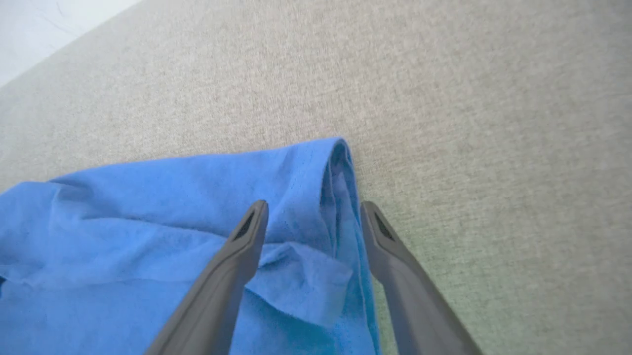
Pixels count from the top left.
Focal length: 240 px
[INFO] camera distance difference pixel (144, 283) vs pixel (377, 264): 0.06 metres.
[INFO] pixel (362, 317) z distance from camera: 0.11 metres.
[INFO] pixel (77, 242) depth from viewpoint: 0.16 metres.
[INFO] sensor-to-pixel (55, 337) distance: 0.16 metres.
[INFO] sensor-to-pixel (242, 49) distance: 0.18 metres.
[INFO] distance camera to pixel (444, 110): 0.13 metres.
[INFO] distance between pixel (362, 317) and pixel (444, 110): 0.11 metres.
